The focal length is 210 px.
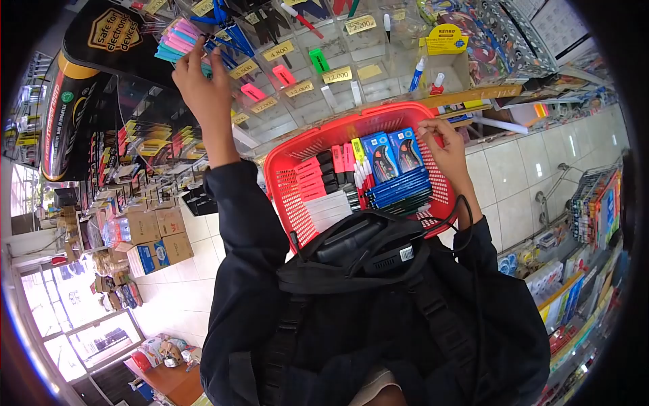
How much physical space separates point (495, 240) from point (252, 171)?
154.8cm

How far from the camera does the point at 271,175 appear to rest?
1.502 ft

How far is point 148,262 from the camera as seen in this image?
1.245 metres

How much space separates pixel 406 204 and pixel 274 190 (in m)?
0.332

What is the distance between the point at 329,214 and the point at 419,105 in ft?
1.193

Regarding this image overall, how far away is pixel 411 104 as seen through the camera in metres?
0.371

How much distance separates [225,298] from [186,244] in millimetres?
1868

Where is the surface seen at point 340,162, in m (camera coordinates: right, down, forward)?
(0.060, -0.108, 0.541)

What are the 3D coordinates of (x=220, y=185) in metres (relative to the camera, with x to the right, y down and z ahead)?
(-0.149, -0.028, 0.296)

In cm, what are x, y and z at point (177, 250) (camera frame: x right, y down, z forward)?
(-131.4, 43.9, 160.8)

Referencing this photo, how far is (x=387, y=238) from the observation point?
0.834 ft

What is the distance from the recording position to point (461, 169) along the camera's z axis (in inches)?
12.19

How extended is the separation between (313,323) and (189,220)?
196.2cm

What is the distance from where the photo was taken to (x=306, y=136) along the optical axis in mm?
424

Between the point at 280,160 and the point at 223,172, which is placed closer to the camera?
the point at 223,172

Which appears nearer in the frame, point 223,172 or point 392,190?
point 223,172

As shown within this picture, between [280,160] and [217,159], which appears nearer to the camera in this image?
[217,159]

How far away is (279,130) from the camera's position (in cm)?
48.9

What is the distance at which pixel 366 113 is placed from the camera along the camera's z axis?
38.9 cm

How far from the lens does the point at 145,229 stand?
4.198 feet

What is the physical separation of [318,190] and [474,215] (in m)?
0.379

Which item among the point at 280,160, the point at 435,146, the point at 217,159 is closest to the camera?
the point at 217,159

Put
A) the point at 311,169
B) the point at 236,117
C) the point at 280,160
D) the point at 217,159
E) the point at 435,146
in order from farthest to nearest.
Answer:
the point at 311,169 → the point at 280,160 → the point at 236,117 → the point at 435,146 → the point at 217,159
